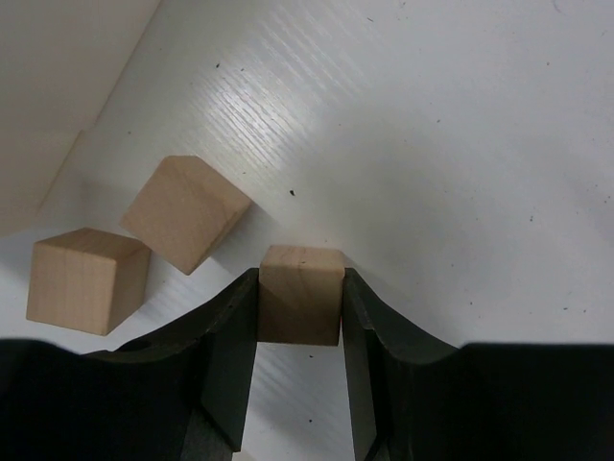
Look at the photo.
Operator: Say how far point (222,80) is from point (357,327). Answer in cm.
Robot: Approx. 10.7 cm.
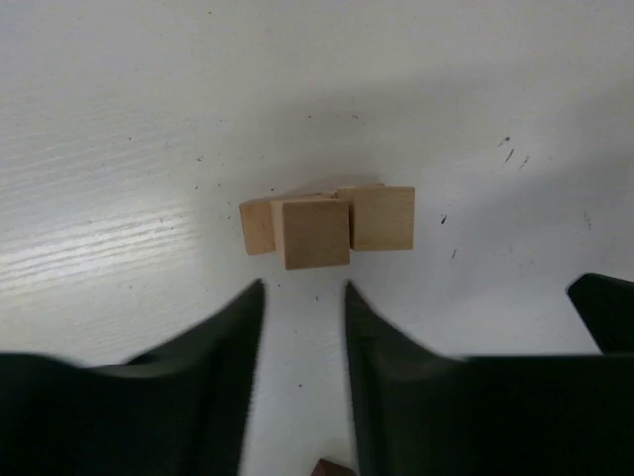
Operator: Say how far point (277,297) is from point (62,29). Answer in cm.
Robot: Approx. 18.9 cm.
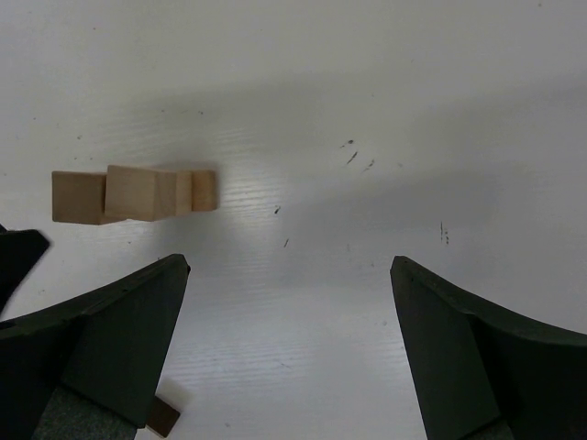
Operator: Say how far point (194,347) is from point (83,203). Answer in cm.
Robot: Approx. 14.7 cm.
